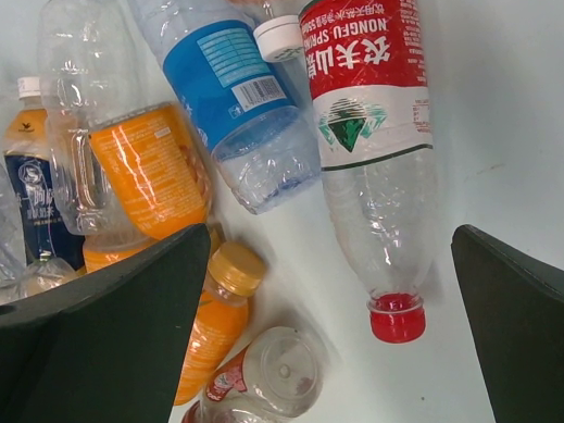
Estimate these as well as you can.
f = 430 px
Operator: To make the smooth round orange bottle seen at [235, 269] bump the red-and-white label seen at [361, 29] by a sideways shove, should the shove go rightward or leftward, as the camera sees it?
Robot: Rightward.
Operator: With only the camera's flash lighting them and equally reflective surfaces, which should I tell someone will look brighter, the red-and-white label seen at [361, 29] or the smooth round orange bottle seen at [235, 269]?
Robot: The red-and-white label.
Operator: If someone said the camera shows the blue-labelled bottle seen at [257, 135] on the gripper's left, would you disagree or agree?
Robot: Agree.
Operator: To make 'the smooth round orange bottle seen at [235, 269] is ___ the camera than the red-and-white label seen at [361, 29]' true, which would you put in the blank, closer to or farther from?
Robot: Farther from.
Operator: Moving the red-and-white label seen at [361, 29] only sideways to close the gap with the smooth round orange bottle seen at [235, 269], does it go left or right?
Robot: Left.
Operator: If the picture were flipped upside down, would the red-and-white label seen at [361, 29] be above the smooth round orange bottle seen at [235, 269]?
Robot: No.
